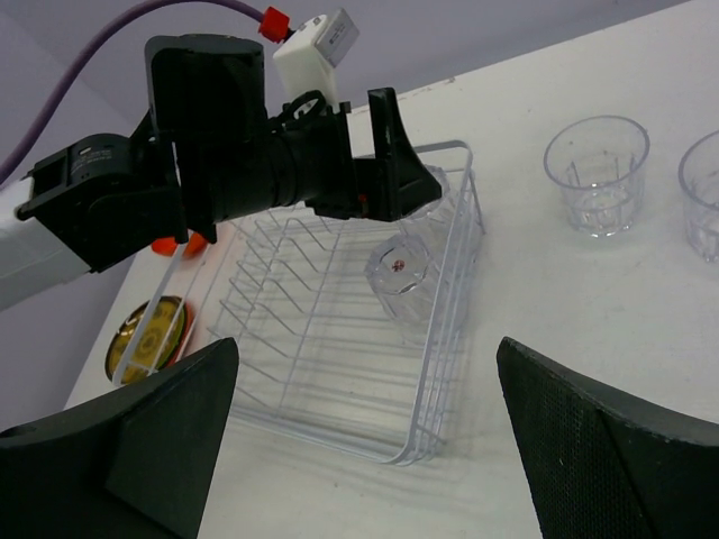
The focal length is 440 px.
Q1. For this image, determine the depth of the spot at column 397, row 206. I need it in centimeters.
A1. Approximately 35.7 centimeters.

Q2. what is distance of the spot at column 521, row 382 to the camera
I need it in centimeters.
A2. Approximately 12.6 centimeters.

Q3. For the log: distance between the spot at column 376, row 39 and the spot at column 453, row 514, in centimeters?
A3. Approximately 64.5 centimeters.

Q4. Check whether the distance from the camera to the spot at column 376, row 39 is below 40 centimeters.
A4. Nope.

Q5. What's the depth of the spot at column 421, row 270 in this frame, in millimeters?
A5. Approximately 390 millimeters.

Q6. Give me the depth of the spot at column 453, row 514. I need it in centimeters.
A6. Approximately 38.1 centimeters.

